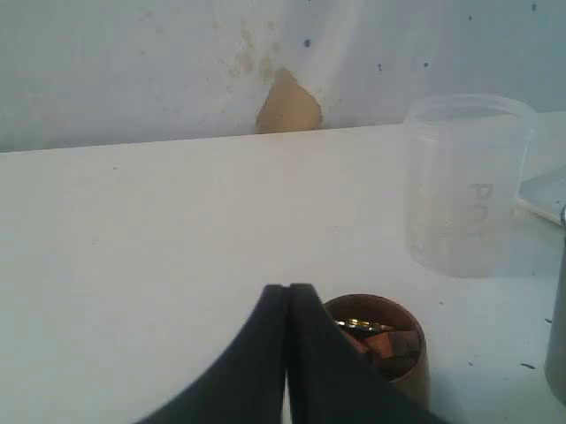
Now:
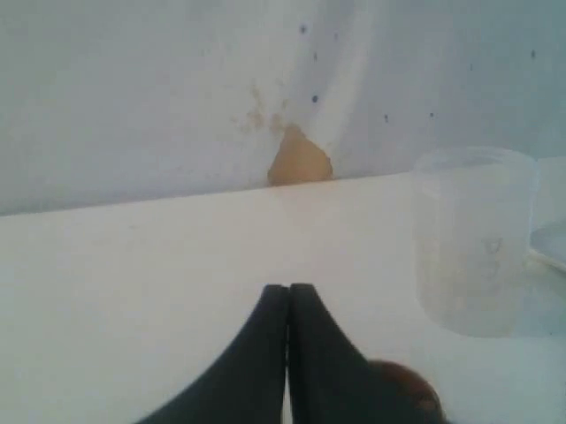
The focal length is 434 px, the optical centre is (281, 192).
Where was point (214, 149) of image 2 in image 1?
[201, 93]
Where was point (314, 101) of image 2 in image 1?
[306, 45]
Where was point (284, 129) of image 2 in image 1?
[274, 73]
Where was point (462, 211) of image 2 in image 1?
[457, 156]
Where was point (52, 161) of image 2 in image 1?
[31, 102]
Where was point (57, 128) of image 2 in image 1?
[35, 67]
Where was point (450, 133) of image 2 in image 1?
[443, 82]
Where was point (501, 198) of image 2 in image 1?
[496, 143]
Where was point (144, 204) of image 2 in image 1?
[129, 149]
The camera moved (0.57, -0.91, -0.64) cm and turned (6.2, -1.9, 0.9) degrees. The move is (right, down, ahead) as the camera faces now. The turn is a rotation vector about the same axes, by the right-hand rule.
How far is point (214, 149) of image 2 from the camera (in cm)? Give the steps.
Match in image 1: (201, 93)
Lens distortion: small
With the camera's turn undone = (201, 93) rotated by (-6.2, 1.9, -0.9) degrees = (216, 143)
Parallax in y = 143 - 149 = -6 px, too small to triangulate
Estimated depth ~ 73.8 cm
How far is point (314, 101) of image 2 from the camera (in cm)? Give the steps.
Match in image 1: (306, 45)
Lens distortion: small
With the camera's turn undone = (306, 45) rotated by (-6.2, 1.9, -0.9) degrees = (318, 95)
Parallax in y = 95 - 101 = -6 px, too small to triangulate
Estimated depth ~ 69.9 cm
